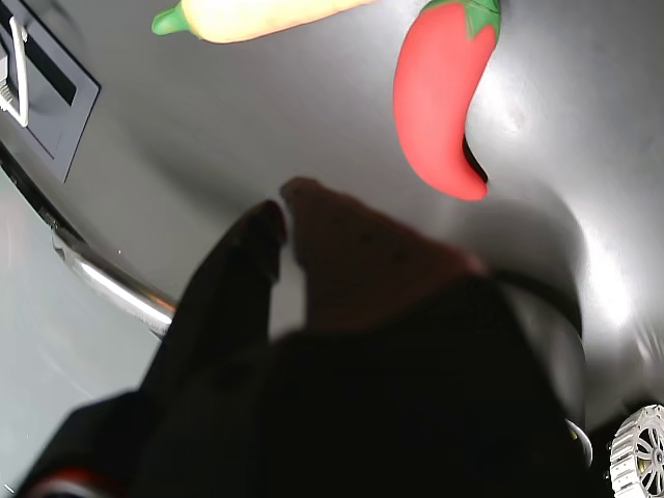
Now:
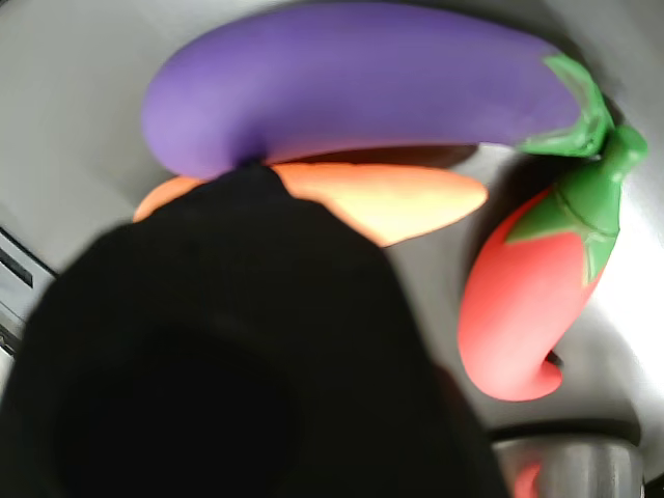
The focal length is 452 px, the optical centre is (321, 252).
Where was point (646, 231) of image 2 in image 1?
[544, 44]
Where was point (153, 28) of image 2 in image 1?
out of view
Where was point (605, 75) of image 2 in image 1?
out of view
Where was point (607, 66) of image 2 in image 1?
out of view
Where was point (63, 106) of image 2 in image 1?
out of view
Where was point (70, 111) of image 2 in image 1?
out of view
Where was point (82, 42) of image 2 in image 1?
out of view
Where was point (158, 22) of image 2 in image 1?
out of view
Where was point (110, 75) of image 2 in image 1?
out of view
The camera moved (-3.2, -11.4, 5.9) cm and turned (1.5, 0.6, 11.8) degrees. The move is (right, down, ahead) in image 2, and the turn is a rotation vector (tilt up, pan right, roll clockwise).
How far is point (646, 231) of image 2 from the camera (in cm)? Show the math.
Match in image 1: (544, 44)
Lens distortion: too large to triangulate
Estimated depth ≈ 12.7 cm
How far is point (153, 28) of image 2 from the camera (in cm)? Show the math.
Match in image 1: out of view, so can't triangulate
Estimated depth ≈ 12.3 cm
